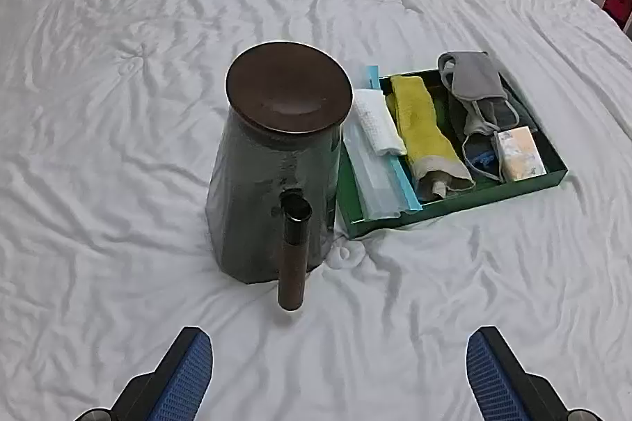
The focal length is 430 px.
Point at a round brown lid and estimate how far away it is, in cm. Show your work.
Position in the image: (289, 88)
Opposite edges: (226, 88), (351, 88)
Apparent size = 351 - 226 = 125 px
True size ≈ 8.5 cm
Distance = focal length × true size / apparent size = 430 × 8.5 / 125 = 29.2 cm
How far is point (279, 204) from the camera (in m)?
0.329
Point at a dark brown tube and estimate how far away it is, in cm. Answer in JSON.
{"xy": [293, 259], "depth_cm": 32.9}
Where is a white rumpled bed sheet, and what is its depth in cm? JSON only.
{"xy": [69, 145], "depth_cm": 52.8}
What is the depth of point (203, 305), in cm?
41.6
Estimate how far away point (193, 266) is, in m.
0.439
